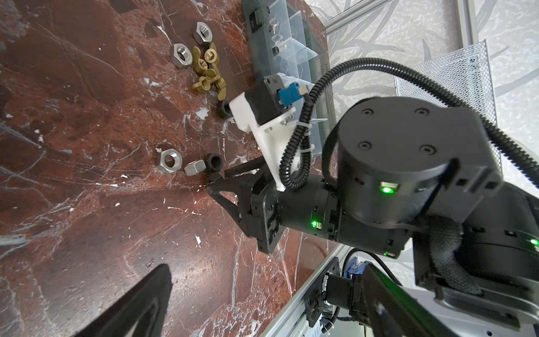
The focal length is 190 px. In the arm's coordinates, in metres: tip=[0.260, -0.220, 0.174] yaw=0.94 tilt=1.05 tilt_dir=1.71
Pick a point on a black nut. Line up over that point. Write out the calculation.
Black nut: pixel (214, 160)
Going straight down, the gripper lands at: (140, 240)
Gap right in the image ≈ 0.078 m
Gap up in the image ≈ 0.090 m
Image right, in the arm's axes = (cos(yaw), sin(yaw)) = (cos(0.94), sin(0.94)) = (0.590, 0.808)
Image up, in the arm's axes = (-sin(yaw), cos(yaw)) = (-0.808, 0.590)
Move = gap right · image right + gap up · image up = 0.078 · (0.590, 0.808) + 0.090 · (-0.808, 0.590) = (-0.027, 0.116) m
Target = tip + move = (0.260, -0.220) + (-0.027, 0.116) = (0.233, -0.104) m
Length of the move = √((-0.027)² + 0.116²) = 0.119 m
Lined up before moving (within 0.02 m)? 0.119 ≥ 0.02, so no
